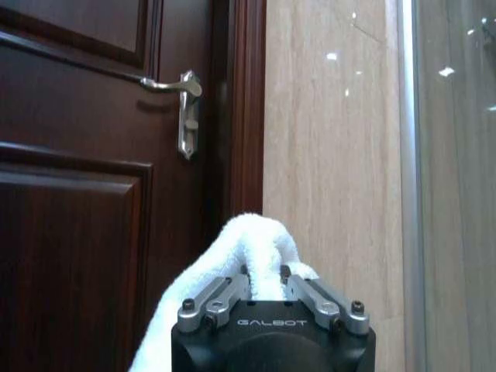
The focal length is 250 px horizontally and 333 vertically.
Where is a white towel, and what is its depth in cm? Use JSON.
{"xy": [257, 242], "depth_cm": 20.5}
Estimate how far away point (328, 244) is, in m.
0.589
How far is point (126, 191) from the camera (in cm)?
48.7
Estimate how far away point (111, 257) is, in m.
0.469
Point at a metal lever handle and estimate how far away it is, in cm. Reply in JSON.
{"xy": [190, 87], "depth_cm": 51.1}
